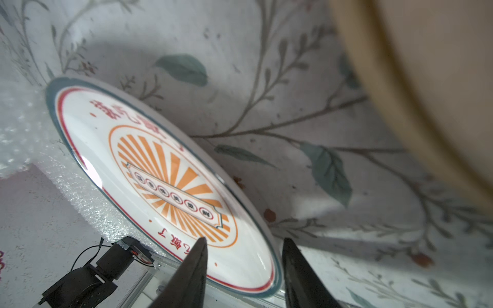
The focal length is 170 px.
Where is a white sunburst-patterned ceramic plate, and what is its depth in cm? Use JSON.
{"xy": [166, 181], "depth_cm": 11.9}
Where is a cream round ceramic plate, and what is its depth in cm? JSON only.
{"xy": [426, 80], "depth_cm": 3.9}
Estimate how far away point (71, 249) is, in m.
0.59
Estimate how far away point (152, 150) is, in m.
0.10
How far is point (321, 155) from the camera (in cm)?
6.1
